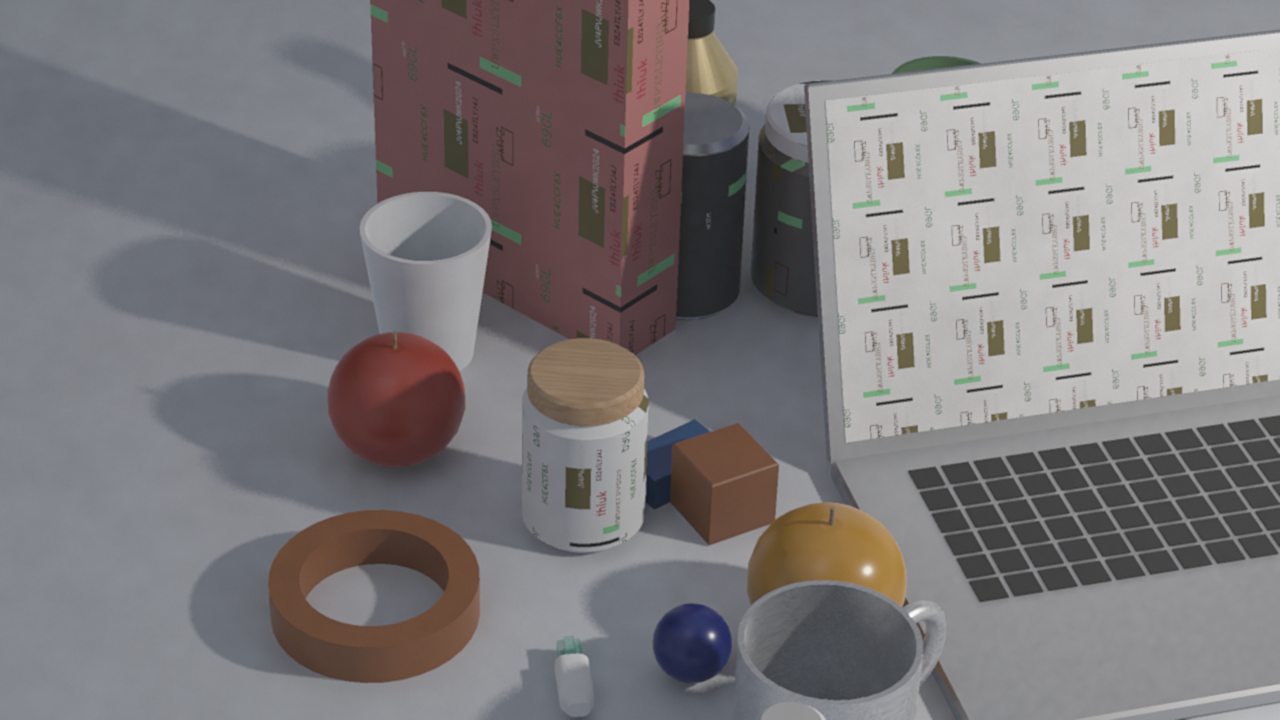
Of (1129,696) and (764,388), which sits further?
(764,388)

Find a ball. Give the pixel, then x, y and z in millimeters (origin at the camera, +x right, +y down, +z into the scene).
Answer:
(692, 643), at (26, 139, 1355)

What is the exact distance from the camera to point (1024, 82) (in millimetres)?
1489

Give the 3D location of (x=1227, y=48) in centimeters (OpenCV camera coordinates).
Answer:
(32.3, -17.1, 151.5)

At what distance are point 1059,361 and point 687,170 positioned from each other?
0.236 m

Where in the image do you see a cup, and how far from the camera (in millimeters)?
(428, 267), 1524 millimeters

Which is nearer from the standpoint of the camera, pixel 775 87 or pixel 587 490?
pixel 587 490

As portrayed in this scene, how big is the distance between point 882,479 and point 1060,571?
4.55 inches

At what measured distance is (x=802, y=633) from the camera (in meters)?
1.335

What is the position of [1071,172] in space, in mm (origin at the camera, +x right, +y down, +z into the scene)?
(236, -103, 1508)

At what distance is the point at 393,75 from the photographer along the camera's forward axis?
1.618m

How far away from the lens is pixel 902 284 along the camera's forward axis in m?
1.497

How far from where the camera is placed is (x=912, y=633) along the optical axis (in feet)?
4.247

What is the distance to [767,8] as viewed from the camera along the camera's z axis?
1947mm

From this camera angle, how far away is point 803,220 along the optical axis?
1598mm

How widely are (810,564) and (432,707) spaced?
0.199 metres

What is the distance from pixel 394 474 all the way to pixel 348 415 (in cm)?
5.0

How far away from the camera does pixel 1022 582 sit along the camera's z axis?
1430 mm

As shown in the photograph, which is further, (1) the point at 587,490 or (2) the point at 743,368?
(2) the point at 743,368
